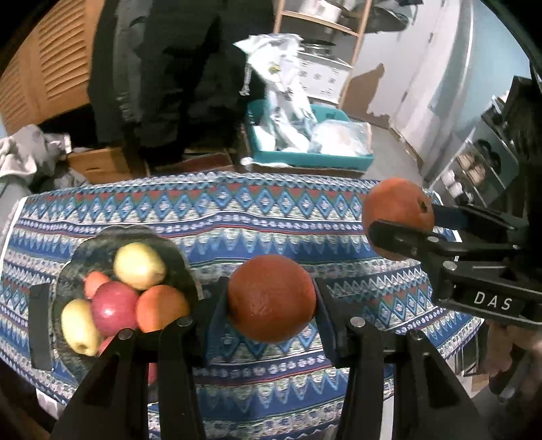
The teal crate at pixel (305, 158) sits 19 in from the camera.
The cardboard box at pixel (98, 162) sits 23 in from the camera.
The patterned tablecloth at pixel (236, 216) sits 12 in from the camera.
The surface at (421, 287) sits 12 in from the camera.
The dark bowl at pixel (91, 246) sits 9 in from the camera.
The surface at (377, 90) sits 49 in from the camera.
